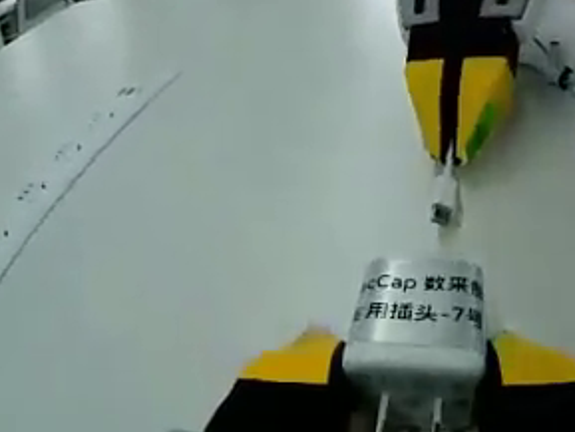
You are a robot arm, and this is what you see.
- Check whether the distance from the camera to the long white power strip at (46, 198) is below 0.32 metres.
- Yes.
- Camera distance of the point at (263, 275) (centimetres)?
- 17.5 centimetres.
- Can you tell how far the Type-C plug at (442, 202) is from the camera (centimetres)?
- 16.7 centimetres.
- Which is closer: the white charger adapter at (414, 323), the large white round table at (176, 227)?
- The white charger adapter.
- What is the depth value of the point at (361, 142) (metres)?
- 0.229 metres.
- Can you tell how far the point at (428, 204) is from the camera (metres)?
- 0.184 metres.
